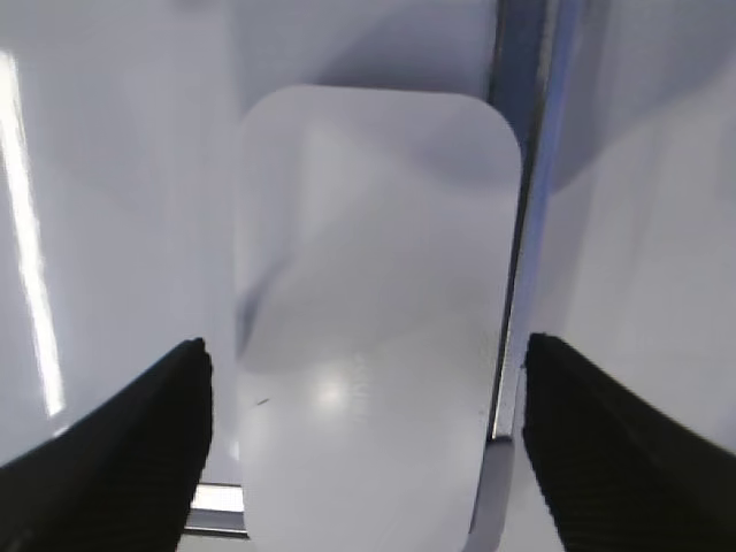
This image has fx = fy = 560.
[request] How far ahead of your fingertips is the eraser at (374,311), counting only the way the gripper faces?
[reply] 1.2 centimeters
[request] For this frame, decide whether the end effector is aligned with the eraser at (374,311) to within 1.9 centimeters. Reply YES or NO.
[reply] YES
